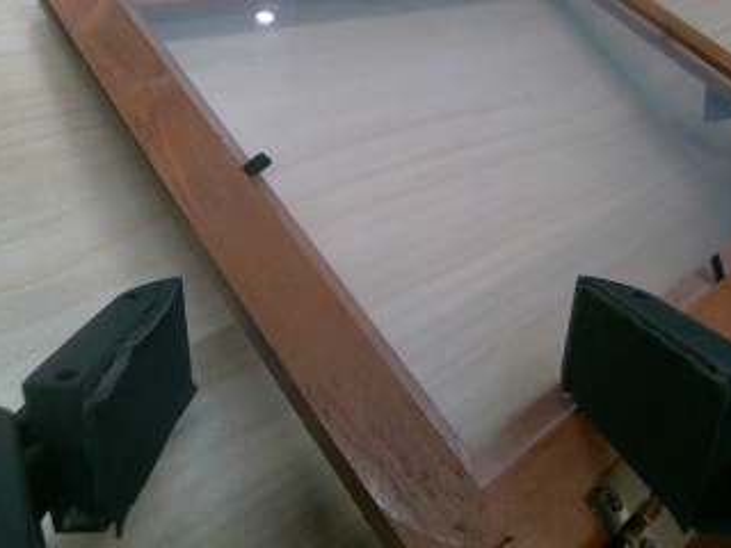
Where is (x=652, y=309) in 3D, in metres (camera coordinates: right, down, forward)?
(0.046, 0.006, 0.084)

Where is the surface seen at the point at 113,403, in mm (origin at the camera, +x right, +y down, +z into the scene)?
(-34, 17, 63)

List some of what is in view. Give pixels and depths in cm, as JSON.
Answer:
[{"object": "brass hinge", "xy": [631, 508], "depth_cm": 8.1}, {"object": "pane", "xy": [460, 147], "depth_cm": 19.2}]

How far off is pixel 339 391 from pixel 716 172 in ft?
0.862

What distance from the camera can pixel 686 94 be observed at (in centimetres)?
28.5

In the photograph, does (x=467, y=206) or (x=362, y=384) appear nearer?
(x=362, y=384)

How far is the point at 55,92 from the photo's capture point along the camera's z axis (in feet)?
0.441

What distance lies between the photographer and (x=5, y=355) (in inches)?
4.04

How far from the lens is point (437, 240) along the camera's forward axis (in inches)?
6.56

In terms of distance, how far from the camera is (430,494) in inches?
2.86

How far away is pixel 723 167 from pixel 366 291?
0.726 ft

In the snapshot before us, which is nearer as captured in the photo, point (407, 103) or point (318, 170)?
point (318, 170)

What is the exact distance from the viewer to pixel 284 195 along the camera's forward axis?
0.493ft

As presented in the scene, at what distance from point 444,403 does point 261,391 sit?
0.052 meters

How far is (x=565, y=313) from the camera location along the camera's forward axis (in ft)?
0.574

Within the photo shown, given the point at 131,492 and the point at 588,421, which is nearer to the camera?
the point at 131,492

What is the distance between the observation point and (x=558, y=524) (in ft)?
0.259

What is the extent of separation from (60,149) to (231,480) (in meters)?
0.098
